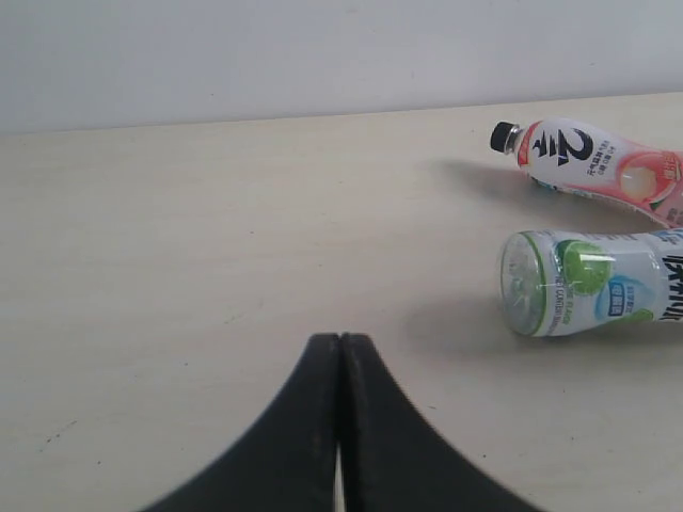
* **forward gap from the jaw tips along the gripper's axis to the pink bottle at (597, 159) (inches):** 14.1
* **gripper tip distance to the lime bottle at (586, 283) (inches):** 9.6
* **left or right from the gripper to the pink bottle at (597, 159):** right
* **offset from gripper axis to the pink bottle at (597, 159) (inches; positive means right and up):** 8.8, -1.2
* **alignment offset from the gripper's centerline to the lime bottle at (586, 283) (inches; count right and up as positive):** 5.7, -2.6
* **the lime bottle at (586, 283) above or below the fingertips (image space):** above
